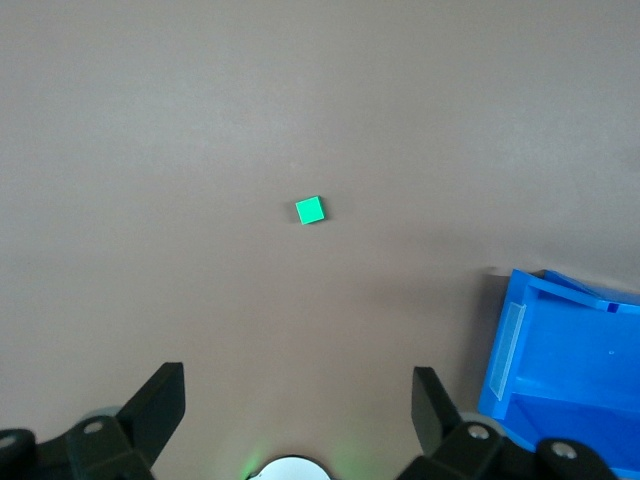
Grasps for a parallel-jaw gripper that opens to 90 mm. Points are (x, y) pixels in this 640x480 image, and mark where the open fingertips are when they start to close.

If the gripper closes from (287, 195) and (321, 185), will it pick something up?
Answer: No

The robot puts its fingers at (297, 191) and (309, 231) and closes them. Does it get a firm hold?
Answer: Yes

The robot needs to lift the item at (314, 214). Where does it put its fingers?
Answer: [[294, 215], [328, 203]]

